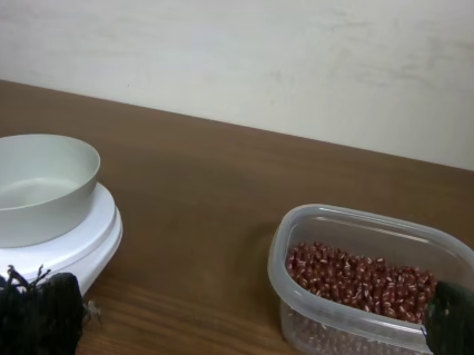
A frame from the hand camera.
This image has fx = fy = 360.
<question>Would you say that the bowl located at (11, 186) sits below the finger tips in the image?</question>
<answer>No</answer>
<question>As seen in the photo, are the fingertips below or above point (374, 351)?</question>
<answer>Above</answer>
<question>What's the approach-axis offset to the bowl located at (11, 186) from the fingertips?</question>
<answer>8.7 inches</answer>
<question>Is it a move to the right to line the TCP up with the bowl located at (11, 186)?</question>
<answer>No</answer>
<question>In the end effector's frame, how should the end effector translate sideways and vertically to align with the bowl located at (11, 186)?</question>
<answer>9.1 inches left, then 3.4 inches down</answer>
